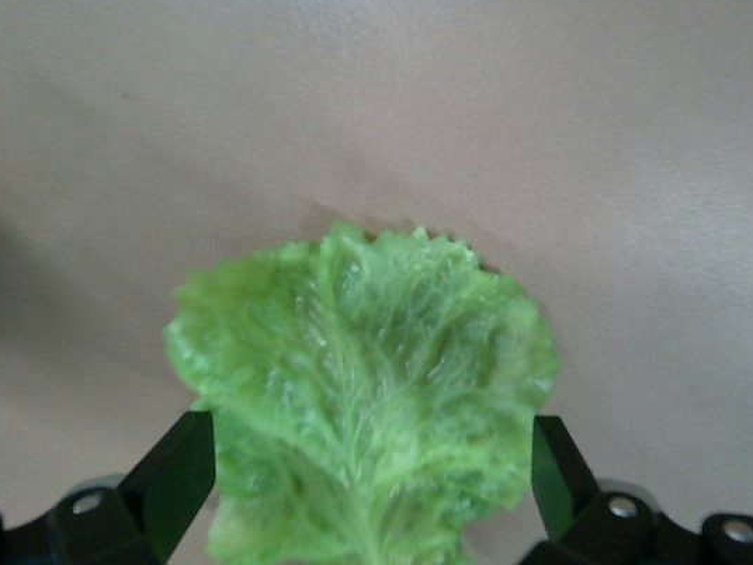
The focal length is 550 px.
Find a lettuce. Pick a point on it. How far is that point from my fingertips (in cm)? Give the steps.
Where the fingertips would meet: pixel (378, 427), depth ≈ 16.4 cm
Lettuce: pixel (371, 374), depth ≈ 15.8 cm
Forward = object depth − fingertip depth = 15.8 − 16.4 = -0.6 cm
Right of the fingertips ≈ -0.2 cm
Down from the fingertips ≈ -1.8 cm
Distance = √(forward² + right² + down²) = √((-0.6)² + (-0.2)² + (-1.8)²) = 1.9 cm
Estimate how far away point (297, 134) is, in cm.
16.4
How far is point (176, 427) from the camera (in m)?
0.137
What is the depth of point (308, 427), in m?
0.157
